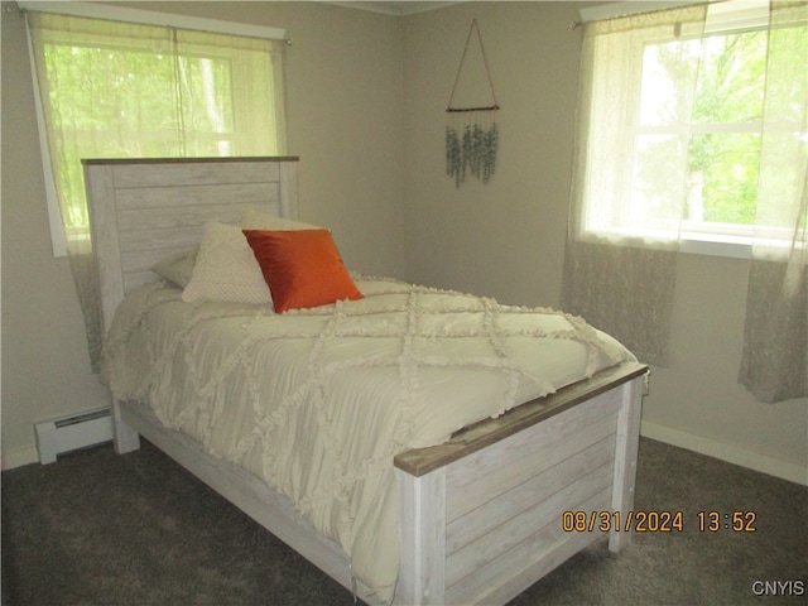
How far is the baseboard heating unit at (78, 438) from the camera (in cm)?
300.8
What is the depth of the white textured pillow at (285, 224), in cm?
298.8
